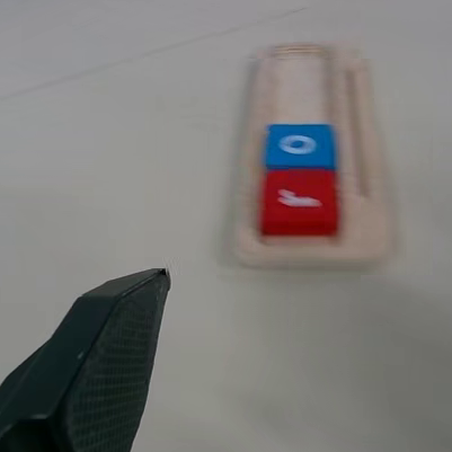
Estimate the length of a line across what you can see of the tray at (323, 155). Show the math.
Actual size ≈ 6.8 cm
Opposite edges: (241, 155), (382, 155)
Size in the image = 382 - 241 = 141 px
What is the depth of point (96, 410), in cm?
6.4
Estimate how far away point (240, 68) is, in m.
0.269
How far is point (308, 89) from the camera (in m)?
0.253
